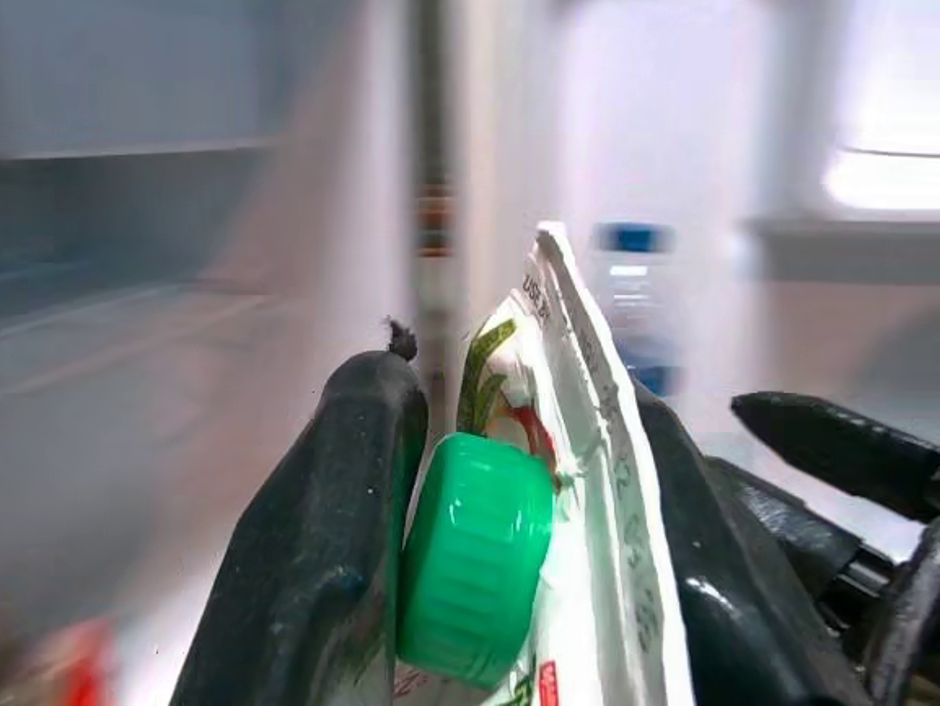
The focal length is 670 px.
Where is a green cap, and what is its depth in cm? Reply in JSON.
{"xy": [481, 527], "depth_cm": 7.2}
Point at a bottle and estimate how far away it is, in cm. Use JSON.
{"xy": [631, 266], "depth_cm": 33.5}
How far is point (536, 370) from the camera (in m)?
0.09
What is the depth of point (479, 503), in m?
0.07
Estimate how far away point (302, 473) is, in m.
0.07
